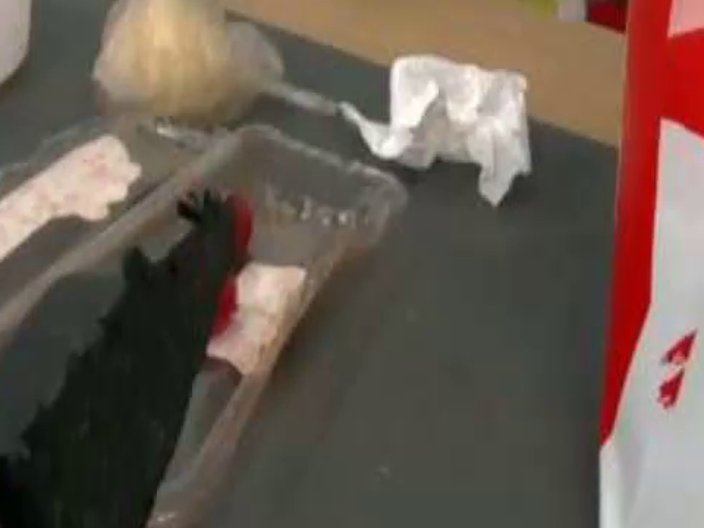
### What's the z-distance of pixel (349, 153) from the camera? [cm] Format: JSON
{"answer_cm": 46.5}

### How far off is pixel (2, 46) from whoever took this picture? [cm] Format: JSON
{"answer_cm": 47.0}

### Camera distance of pixel (279, 93)? [cm] Format: JSON
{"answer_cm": 49.7}

### Which is closer: pixel (462, 324), pixel (55, 470)? Format: JSON
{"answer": "pixel (55, 470)"}

### Quick one: depth of pixel (401, 486)? [cm] Format: JSON
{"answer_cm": 28.7}

### Please tell me the depth of pixel (30, 448) as seen from the camera. [cm] Format: JSON
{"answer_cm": 8.0}

### need distance pixel (279, 93) to pixel (2, 46)
[cm] Format: JSON
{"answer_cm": 16.3}

